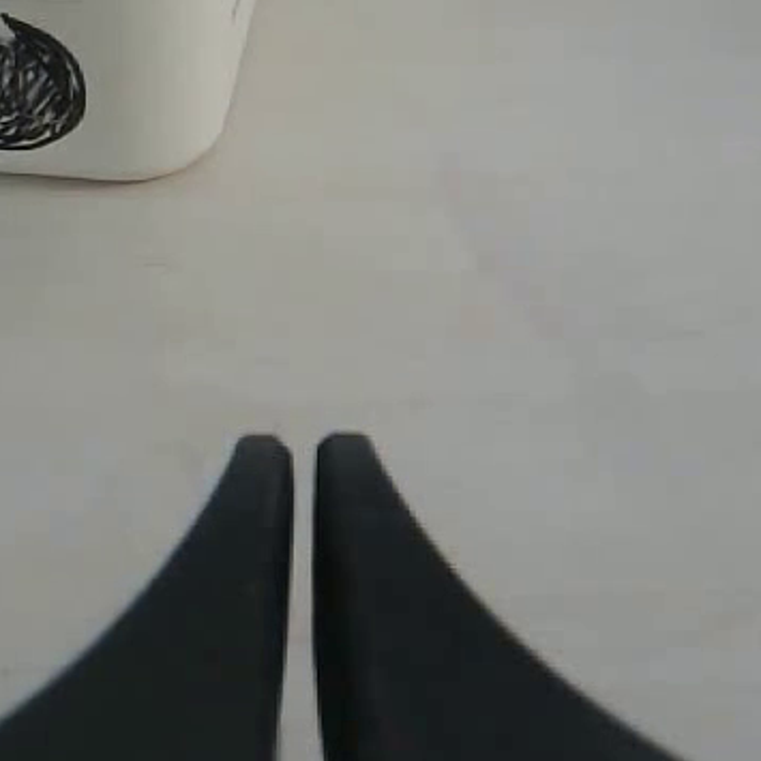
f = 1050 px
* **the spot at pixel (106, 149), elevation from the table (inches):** 0.9
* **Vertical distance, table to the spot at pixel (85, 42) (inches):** 3.0
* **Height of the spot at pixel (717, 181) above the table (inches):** 0.0
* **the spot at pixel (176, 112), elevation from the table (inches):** 1.5
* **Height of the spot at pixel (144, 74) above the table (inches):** 2.4
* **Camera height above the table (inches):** 10.6
